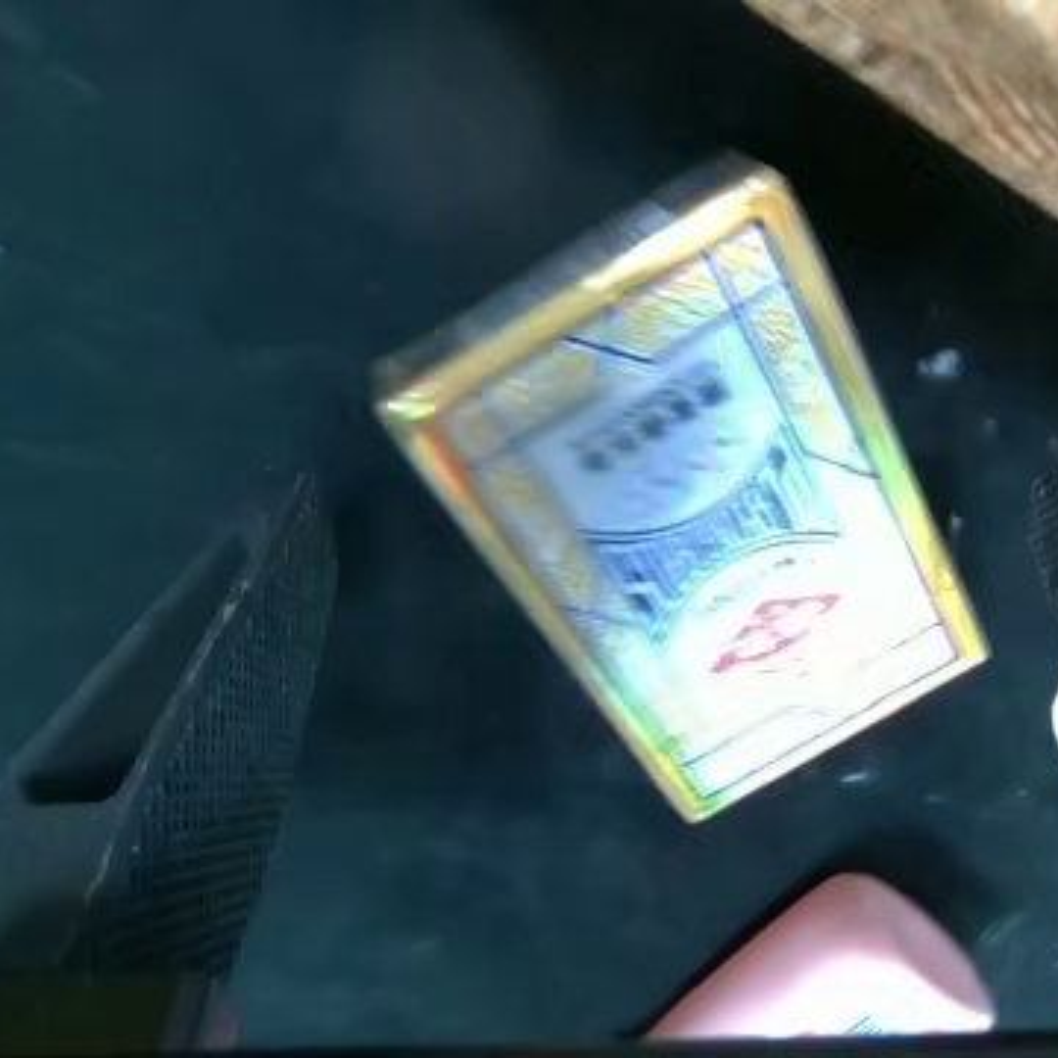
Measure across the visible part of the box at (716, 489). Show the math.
Actual span ≈ 6.0 cm
Edge pixels: (524, 606), (873, 394)
Span in the image = sqrt((873 - 524)^2 + (606 - 394)^2) = 408 px
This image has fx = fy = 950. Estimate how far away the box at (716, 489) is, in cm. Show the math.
Depth = focal length * actual span / span in the image = 950 * 6.0 / 408 = 14.0 cm
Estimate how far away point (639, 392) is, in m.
0.132
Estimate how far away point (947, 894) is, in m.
0.220
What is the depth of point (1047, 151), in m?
0.123
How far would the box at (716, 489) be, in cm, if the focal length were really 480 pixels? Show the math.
Depth = focal length * actual span / span in the image = 480 * 6.0 / 408 = 7.1 cm
